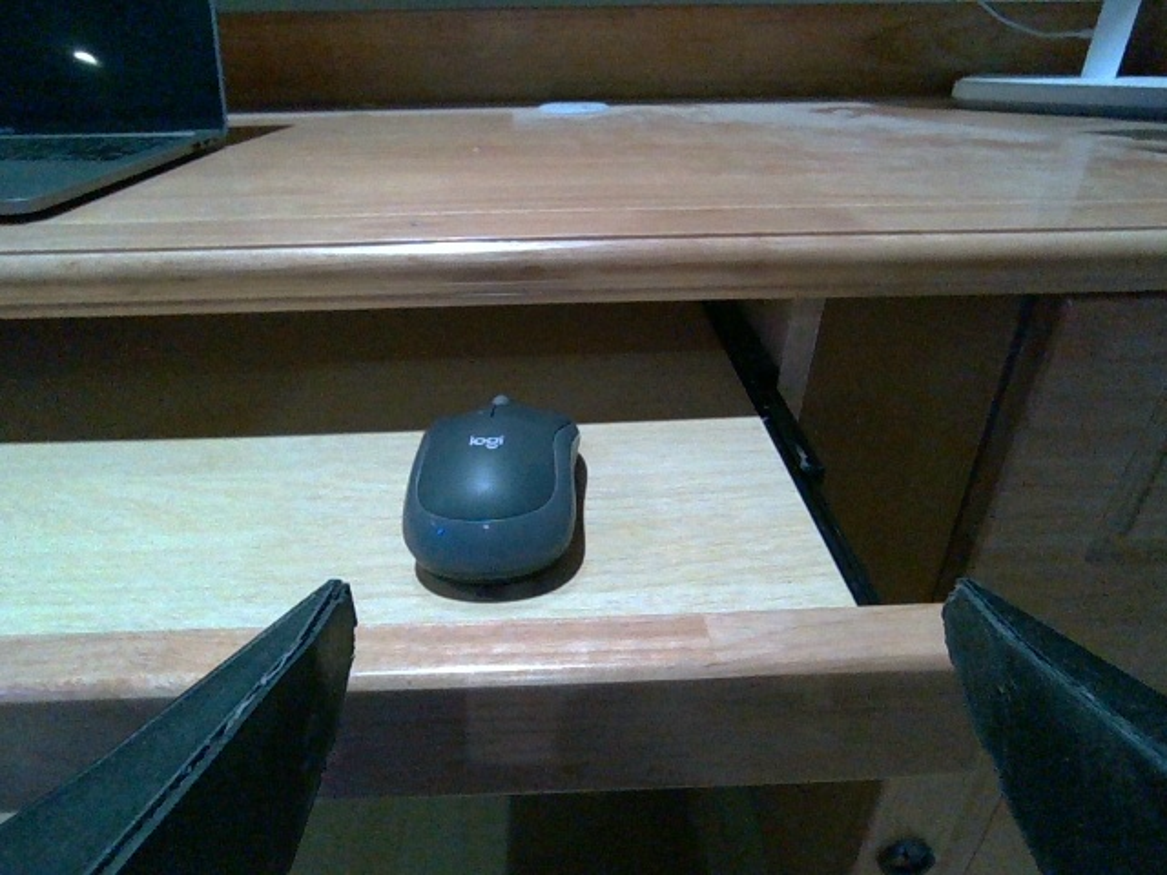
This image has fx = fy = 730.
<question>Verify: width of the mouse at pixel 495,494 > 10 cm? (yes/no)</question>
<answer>no</answer>
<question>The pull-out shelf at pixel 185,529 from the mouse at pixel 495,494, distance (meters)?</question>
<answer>0.124 m</answer>
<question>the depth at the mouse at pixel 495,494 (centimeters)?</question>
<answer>22.6 cm</answer>
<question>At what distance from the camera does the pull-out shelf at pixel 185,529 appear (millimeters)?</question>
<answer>262 mm</answer>
